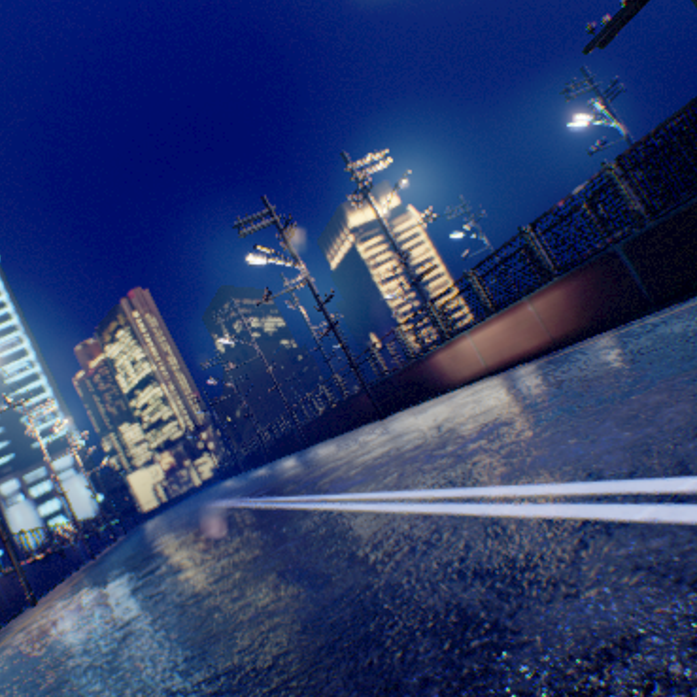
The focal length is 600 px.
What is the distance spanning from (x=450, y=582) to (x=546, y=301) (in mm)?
11458

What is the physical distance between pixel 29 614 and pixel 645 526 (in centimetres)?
1649

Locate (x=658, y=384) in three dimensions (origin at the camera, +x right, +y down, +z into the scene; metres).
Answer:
(2.38, 0.30, 5.16)

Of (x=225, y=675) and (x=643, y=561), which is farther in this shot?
(x=225, y=675)

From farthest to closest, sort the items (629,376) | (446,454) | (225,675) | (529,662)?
(446,454), (629,376), (225,675), (529,662)

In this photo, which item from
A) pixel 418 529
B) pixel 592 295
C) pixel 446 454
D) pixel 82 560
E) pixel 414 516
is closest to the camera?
pixel 418 529

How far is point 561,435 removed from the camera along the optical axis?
5.00 meters

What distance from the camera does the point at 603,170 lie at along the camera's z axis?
36.5 feet

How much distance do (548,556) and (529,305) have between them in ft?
39.2

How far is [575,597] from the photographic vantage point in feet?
7.33

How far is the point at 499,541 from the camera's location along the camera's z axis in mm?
3196

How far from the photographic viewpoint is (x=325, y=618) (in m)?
3.25

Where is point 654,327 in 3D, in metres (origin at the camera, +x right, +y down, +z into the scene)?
(4.12, -0.26, 9.07)

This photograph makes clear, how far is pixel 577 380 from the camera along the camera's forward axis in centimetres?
764

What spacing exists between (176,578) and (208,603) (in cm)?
285

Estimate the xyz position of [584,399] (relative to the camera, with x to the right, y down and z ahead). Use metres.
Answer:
(2.17, 0.50, 6.11)

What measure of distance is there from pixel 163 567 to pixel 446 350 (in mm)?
10626

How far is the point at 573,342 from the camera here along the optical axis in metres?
13.3

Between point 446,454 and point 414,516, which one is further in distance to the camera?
point 446,454

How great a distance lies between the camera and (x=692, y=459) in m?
3.08

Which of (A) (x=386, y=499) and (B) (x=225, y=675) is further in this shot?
(A) (x=386, y=499)

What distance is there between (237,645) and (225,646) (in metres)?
0.12

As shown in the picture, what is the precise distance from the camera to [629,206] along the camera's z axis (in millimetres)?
10979
